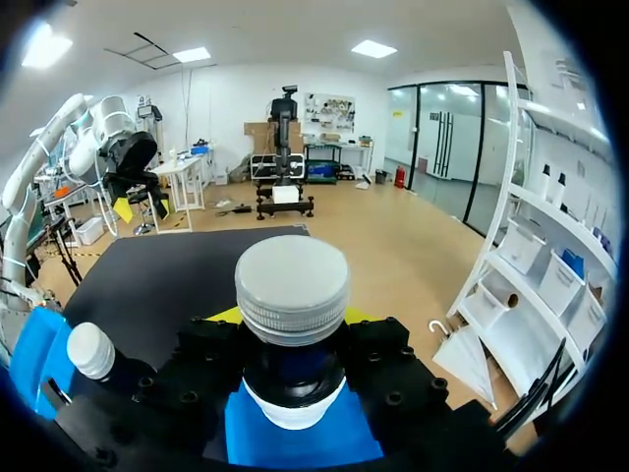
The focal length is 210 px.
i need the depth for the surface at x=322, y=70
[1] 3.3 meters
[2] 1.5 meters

[1]

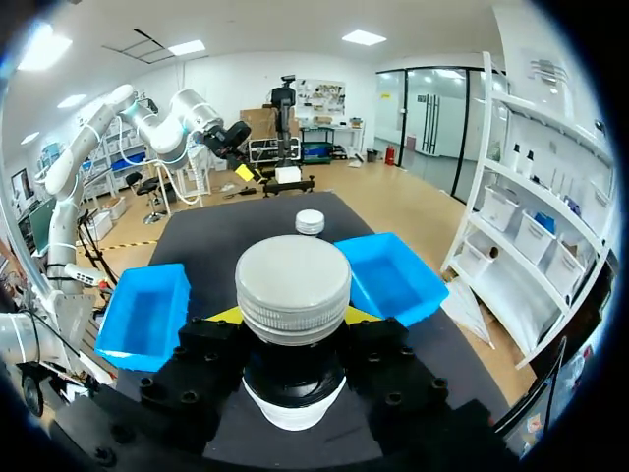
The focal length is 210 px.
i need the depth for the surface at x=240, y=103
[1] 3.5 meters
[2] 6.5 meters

[1]

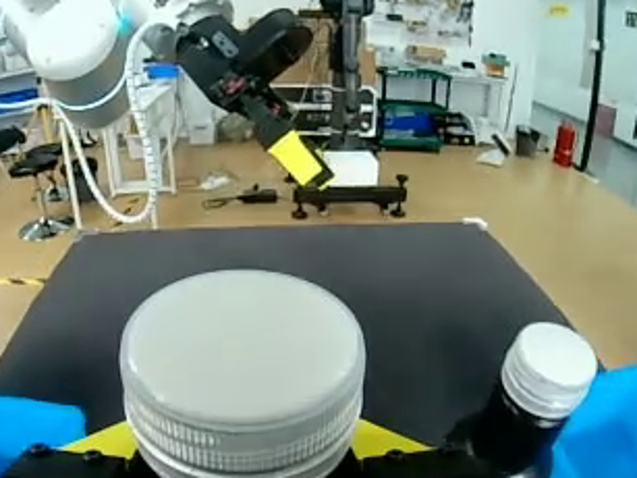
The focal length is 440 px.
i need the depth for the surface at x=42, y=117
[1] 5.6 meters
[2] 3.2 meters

[2]

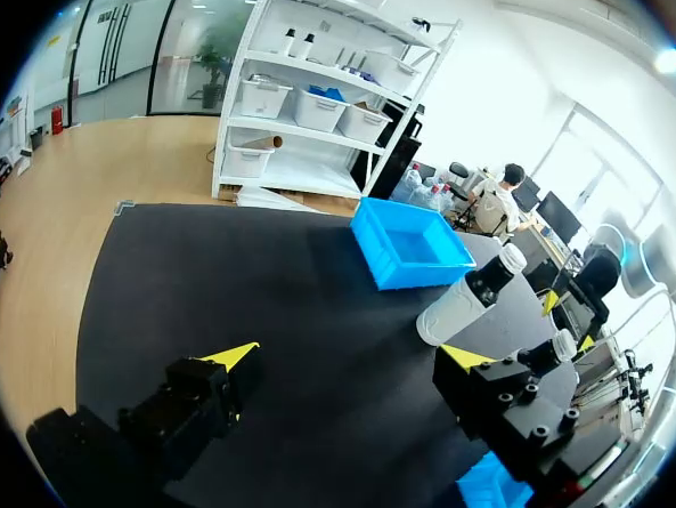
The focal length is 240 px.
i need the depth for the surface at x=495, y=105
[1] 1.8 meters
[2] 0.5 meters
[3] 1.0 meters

[1]

